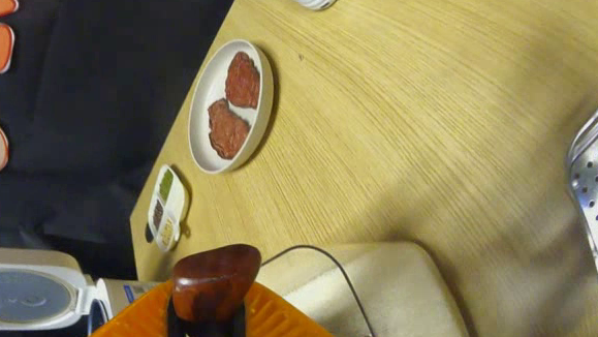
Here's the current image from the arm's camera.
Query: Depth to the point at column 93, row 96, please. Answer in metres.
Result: Approx. 0.601 metres.
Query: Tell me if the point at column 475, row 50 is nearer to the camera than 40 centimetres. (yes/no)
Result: Yes.
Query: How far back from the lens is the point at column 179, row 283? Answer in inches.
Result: Approx. 3.9 inches.
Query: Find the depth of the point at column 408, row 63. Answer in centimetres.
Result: Approx. 25.8 centimetres.
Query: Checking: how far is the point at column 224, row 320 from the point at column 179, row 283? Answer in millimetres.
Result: Approx. 26 millimetres.
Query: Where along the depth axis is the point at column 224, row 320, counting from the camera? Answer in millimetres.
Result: Approx. 109 millimetres.
